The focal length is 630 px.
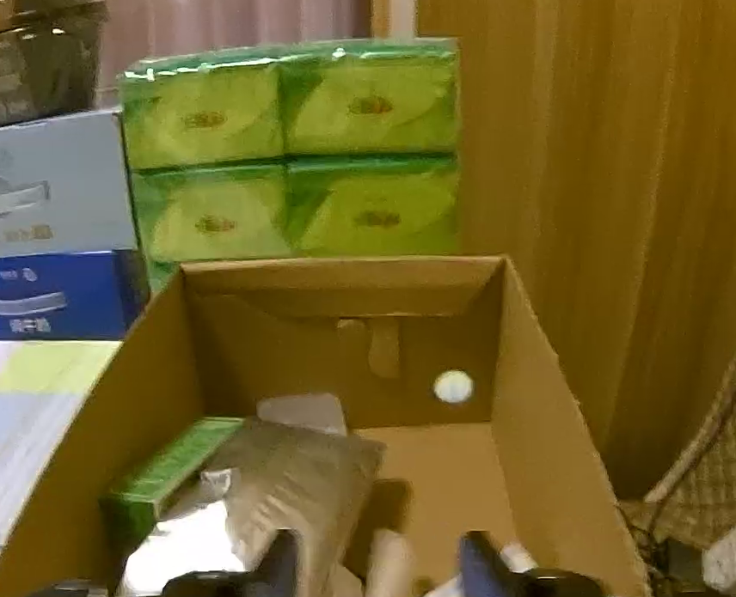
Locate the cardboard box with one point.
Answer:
(518,348)

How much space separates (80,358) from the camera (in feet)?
1.788

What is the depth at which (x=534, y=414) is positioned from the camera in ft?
1.031

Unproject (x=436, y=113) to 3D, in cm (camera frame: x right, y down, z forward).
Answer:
(4.9, -13.7, 45.9)

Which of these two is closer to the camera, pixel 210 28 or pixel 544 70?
pixel 544 70

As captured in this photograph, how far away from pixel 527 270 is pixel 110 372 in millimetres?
575

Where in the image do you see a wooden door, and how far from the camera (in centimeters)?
(613, 99), 67.2 centimeters

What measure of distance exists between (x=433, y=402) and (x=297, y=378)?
0.094 meters

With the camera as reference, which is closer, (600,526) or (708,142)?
(600,526)

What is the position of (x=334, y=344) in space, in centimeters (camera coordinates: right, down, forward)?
(-2.1, 3.0, 41.6)

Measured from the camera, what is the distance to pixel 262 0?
1334 mm

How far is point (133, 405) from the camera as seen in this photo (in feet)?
1.027

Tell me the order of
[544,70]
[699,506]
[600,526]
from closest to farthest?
[600,526], [544,70], [699,506]

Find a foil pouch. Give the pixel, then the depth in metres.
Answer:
(295, 477), 0.295 metres

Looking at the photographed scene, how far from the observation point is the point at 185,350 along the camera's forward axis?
40.0 centimetres

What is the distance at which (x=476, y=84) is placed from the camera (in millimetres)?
667

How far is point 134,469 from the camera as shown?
0.971ft

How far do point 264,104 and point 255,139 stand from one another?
0.093 feet

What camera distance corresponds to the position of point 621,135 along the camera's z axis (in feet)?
2.269

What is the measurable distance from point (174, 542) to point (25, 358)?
0.389 m
